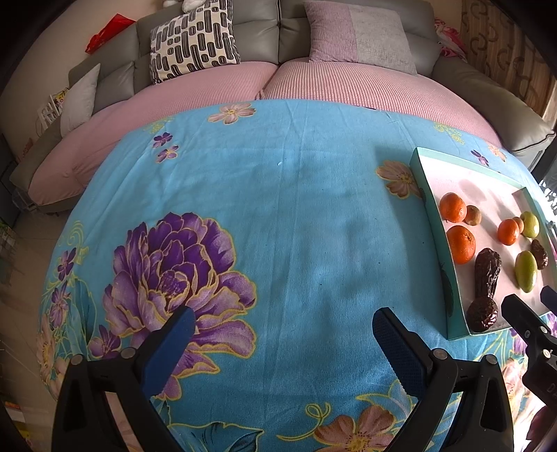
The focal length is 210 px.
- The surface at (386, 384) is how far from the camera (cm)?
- 12.6cm.
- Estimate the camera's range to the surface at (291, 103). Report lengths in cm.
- 32.8cm.
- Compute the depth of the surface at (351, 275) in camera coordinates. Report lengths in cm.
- 17.5cm.
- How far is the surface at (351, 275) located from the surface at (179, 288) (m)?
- 0.154m.
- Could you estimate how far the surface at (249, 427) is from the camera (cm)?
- 11.6cm.
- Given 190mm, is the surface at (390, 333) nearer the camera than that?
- Yes.
